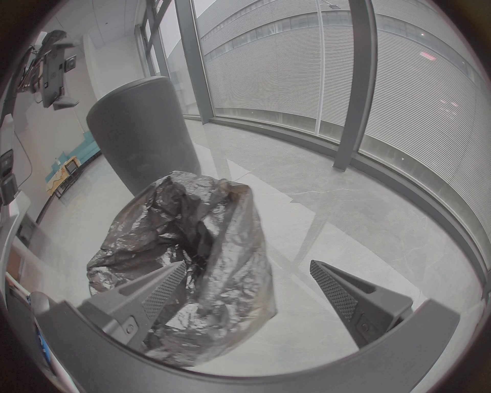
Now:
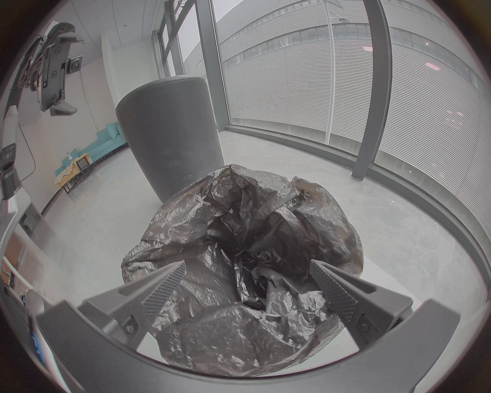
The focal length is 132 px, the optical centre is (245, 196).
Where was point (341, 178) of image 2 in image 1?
[321, 169]
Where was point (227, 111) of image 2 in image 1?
[211, 103]
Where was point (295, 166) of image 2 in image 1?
[274, 158]
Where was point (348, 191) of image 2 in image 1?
[328, 183]
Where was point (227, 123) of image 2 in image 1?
[211, 115]
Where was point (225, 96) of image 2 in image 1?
[208, 87]
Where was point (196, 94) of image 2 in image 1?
[158, 96]
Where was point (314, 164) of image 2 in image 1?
[294, 155]
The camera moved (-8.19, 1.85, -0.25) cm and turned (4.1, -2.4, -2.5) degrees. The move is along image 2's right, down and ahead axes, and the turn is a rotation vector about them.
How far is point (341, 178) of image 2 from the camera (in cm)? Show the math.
In image 1: (321, 169)
Lens distortion: too large to triangulate
Depth by eye ≈ 54.7 cm
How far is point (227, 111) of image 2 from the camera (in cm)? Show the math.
In image 1: (211, 103)
Lens distortion: too large to triangulate
Depth by eye ≈ 141.4 cm
